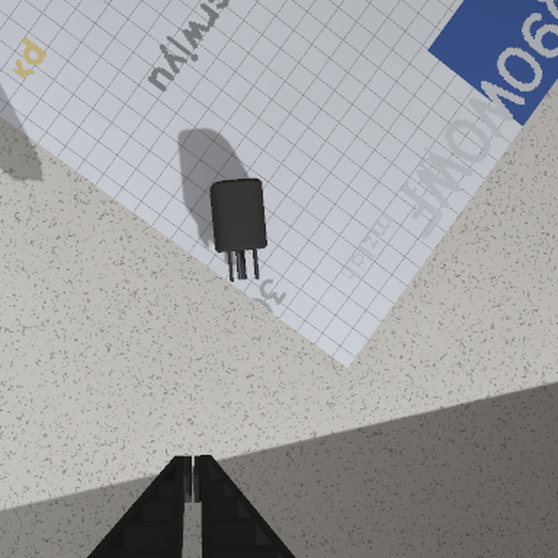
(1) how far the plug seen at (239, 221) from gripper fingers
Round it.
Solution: 12 centimetres
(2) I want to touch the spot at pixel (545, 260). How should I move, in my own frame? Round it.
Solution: right 20 centimetres, then up 7 centimetres, then forward 11 centimetres
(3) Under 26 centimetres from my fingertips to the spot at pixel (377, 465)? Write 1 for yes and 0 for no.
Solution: 1
